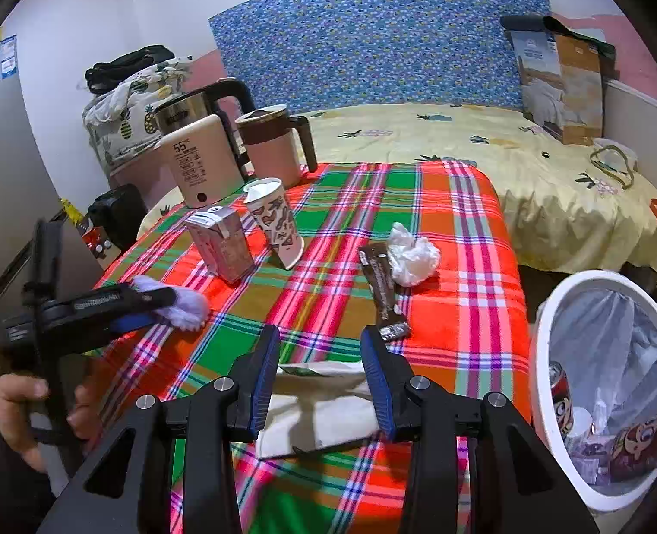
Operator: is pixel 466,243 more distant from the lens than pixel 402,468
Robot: yes
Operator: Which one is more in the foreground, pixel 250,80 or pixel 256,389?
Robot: pixel 256,389
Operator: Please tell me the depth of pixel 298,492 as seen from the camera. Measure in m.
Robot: about 0.114 m
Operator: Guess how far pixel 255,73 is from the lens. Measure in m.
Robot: about 1.164 m
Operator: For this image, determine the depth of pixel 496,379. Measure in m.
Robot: about 0.142 m
